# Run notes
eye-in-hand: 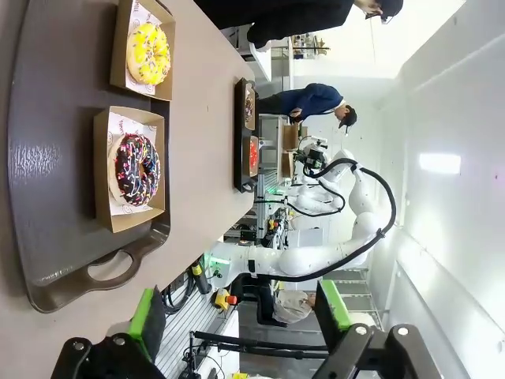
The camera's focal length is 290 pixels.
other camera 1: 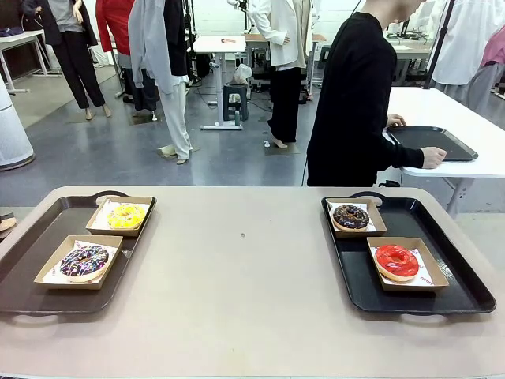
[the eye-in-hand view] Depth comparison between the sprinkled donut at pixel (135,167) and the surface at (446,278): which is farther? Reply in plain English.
I think the surface at (446,278).
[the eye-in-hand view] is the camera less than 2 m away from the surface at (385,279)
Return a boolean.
False
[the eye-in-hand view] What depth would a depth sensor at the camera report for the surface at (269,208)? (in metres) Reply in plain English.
I'd estimate 2.83 m.
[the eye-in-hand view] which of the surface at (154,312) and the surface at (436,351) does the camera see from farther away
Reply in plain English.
It would be the surface at (436,351).
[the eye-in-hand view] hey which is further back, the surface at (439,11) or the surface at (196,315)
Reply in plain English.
The surface at (439,11) is more distant.
